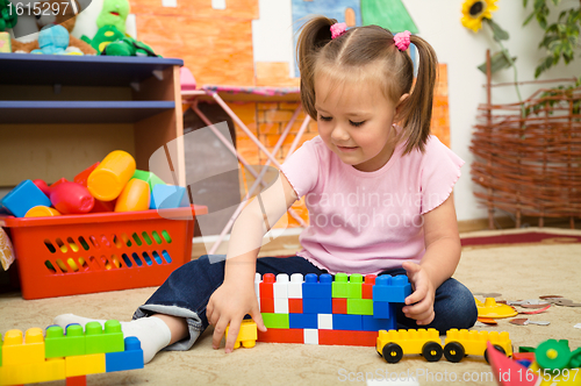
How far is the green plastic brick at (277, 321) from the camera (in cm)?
69.5
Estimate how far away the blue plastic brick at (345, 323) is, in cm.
67.2
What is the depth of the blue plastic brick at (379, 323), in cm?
66.5
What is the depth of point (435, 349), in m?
0.590
